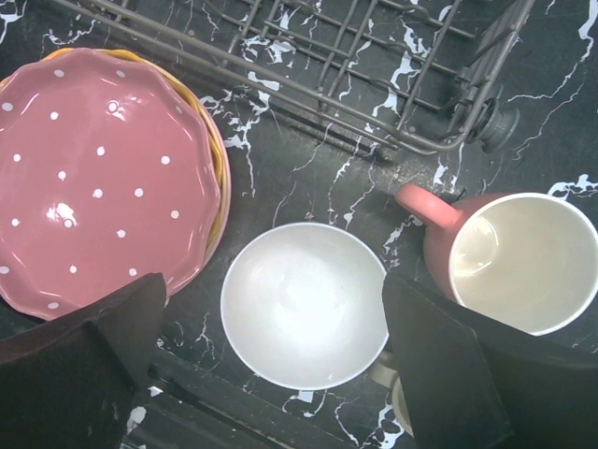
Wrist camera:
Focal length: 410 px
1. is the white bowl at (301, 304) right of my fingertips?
yes
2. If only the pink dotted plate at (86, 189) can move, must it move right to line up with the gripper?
yes
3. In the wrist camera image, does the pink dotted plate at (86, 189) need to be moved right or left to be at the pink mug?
right
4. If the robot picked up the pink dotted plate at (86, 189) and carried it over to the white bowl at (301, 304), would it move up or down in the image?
down
